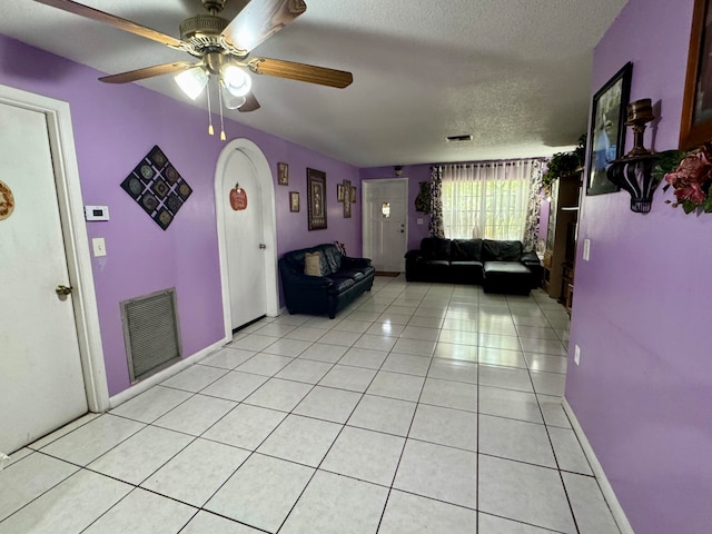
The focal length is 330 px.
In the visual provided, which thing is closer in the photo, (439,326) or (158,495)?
(158,495)

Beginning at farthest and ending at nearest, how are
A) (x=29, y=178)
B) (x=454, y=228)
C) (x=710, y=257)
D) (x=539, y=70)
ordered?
(x=454, y=228) → (x=539, y=70) → (x=29, y=178) → (x=710, y=257)

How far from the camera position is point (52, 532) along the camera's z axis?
1.42 metres

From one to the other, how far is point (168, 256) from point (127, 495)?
173cm

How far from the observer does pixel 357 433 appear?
2.05 metres

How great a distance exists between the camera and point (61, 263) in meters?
2.12

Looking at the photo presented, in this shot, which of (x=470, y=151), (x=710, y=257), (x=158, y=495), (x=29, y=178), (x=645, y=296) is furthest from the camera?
(x=470, y=151)

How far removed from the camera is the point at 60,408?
7.06 ft

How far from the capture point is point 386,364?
2.98 m

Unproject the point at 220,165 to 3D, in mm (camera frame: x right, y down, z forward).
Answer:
(-1351, -1017, 3285)

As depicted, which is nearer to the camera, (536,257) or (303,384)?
(303,384)

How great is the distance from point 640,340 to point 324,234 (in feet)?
15.5

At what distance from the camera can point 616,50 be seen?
66.2 inches

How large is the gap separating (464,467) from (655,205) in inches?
59.6

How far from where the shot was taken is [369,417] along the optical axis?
221 centimetres

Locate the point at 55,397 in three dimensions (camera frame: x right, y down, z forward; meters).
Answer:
(-1.94, 0.84, 2.12)

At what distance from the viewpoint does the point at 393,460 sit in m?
1.82

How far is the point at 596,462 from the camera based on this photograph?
1.70 meters

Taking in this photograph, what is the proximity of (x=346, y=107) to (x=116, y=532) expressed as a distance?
10.5 ft

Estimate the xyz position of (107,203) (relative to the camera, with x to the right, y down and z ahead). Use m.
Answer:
(-1.73, -0.45, 2.29)

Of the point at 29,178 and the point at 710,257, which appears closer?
the point at 710,257

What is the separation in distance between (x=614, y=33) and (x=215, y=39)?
6.55ft

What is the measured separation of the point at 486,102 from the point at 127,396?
380 cm
